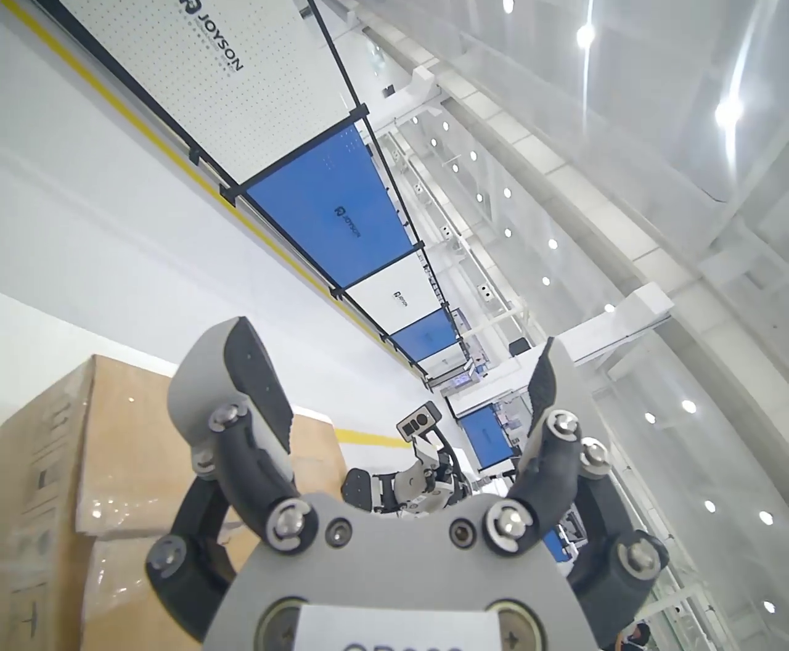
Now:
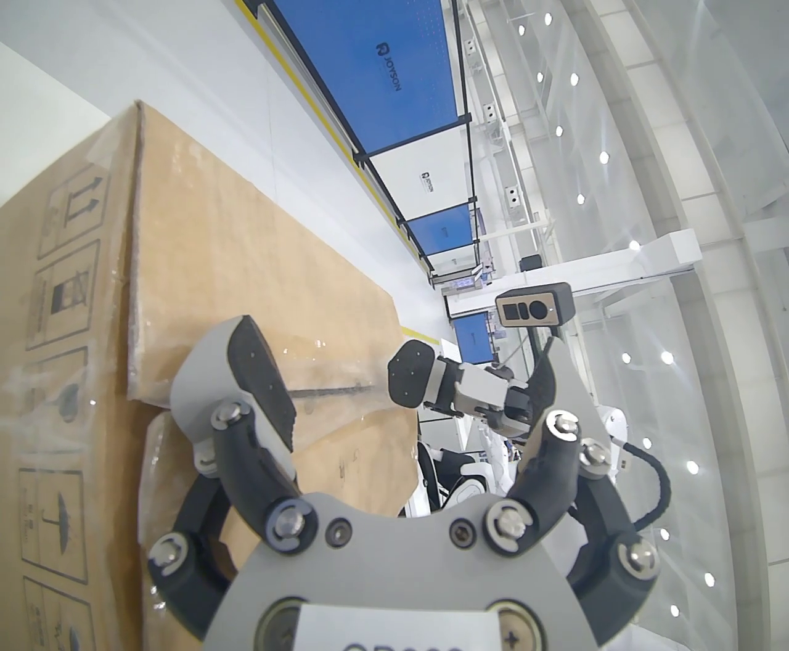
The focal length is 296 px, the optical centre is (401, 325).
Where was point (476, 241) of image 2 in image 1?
[460, 339]
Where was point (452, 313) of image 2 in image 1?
[457, 413]
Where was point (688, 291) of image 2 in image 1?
[676, 337]
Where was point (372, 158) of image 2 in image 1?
[348, 290]
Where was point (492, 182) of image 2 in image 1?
[463, 284]
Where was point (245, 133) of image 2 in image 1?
[231, 295]
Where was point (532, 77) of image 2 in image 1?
[473, 199]
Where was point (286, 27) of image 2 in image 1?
[262, 210]
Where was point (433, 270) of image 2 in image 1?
[426, 374]
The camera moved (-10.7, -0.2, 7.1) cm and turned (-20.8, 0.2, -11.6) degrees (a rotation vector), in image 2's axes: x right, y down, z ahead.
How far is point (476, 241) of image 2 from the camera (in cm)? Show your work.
Match in image 1: (460, 339)
Lens distortion: small
Without the rotation = (460, 339) rotated by (20.8, -0.2, 11.6) degrees = (468, 242)
Parallax in x = 468 - 476 = -8 px, too small to triangulate
Depth by eye ≈ 511.4 cm
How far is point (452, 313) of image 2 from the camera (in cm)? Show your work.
Match in image 1: (457, 413)
Lens distortion: small
Without the rotation = (457, 413) rotated by (20.8, -0.2, 11.6) degrees = (446, 313)
Parallax in x = 446 - 452 = -6 px, too small to triangulate
Depth by eye ≈ 719.0 cm
